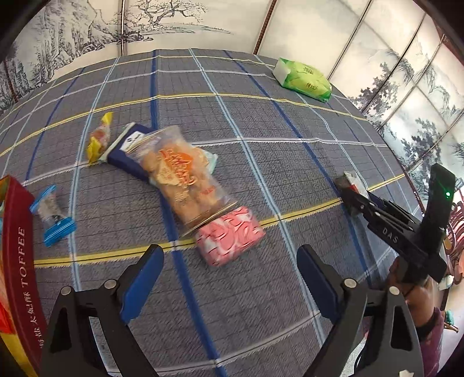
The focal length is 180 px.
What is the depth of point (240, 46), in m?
0.490
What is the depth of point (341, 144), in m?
0.287
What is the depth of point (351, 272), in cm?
16.6
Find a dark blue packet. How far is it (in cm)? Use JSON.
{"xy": [128, 154], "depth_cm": 15.2}
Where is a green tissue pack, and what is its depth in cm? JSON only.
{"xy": [304, 77], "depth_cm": 31.2}
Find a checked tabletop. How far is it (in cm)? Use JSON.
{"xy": [261, 130], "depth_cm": 23.7}
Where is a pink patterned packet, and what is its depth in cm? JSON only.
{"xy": [229, 239], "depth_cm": 12.9}
